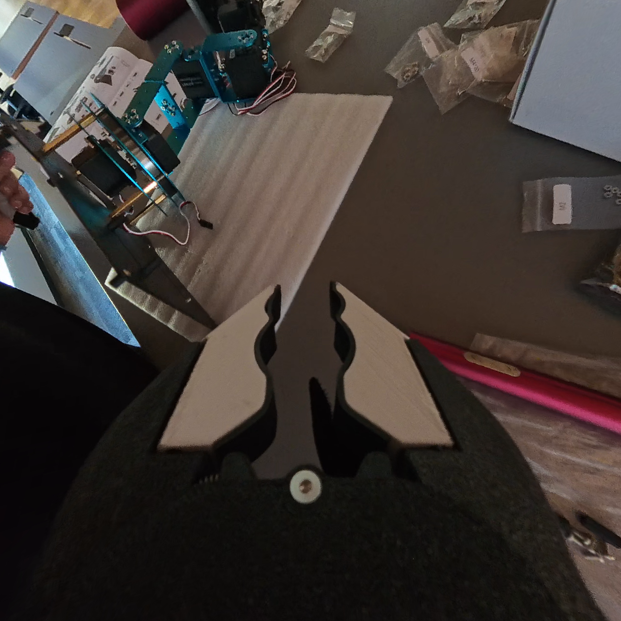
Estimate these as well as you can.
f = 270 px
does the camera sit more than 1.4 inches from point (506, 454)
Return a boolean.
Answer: True
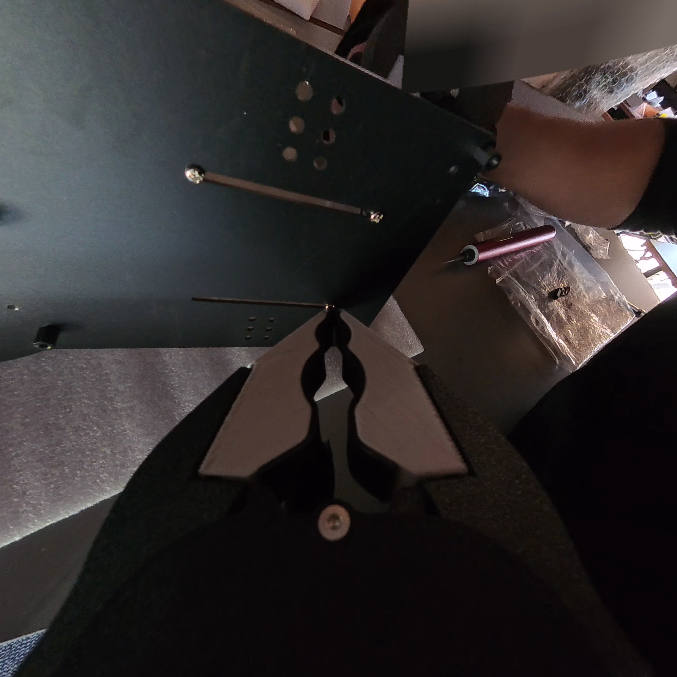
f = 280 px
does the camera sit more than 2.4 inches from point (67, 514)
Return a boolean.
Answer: True
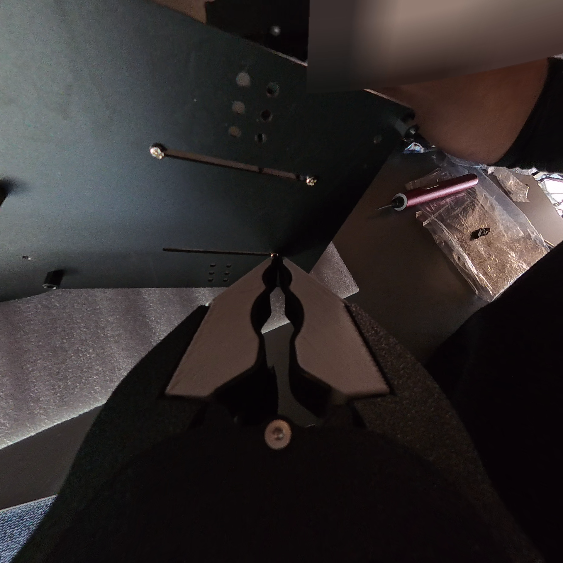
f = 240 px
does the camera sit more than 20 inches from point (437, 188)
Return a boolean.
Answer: False
